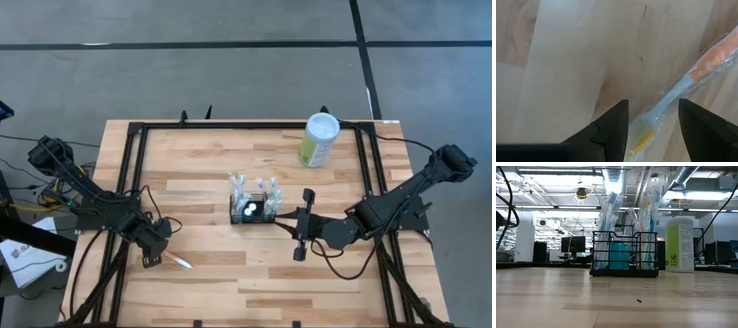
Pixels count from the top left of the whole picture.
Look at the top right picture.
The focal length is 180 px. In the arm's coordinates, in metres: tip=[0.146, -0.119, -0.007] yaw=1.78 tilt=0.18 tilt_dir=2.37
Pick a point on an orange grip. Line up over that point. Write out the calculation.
Orange grip: at (727, 45)
Spot straight below the gripper: (653, 101)
Error right in the picture ≈ 0.046 m
Error up in the picture ≈ 0.035 m
Picture right, in the arm's axes = (cos(yaw), sin(yaw)) = (cos(1.78), sin(1.78)) = (-0.208, 0.978)
Picture up, in the arm's axes = (-sin(yaw), cos(yaw)) = (-0.978, -0.208)
Move = error right · picture right + error up · picture up = 0.046 · (-0.208, 0.978) + 0.035 · (-0.978, -0.208) = (-0.044, 0.038) m
Goal = tip + move = (0.146, -0.119) + (-0.044, 0.038) = (0.102, -0.081) m
Length of the move = √((-0.044)² + 0.038²) = 0.058 m
Lined up already (within 0.02 m)? 0.058 ≥ 0.02, so no
